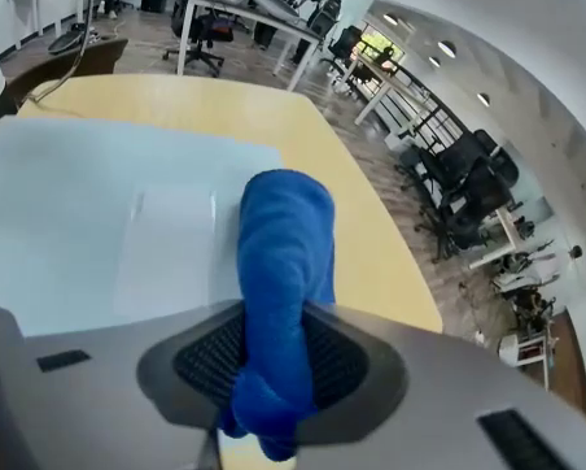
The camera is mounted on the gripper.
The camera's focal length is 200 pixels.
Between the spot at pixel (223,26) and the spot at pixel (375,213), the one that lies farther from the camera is the spot at pixel (223,26).
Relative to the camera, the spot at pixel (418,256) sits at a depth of 68.4 inches.
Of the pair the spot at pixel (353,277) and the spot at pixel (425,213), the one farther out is the spot at pixel (425,213).
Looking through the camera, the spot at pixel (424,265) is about 68.2 inches away.
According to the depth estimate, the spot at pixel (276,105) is 13.7 inches from the camera.
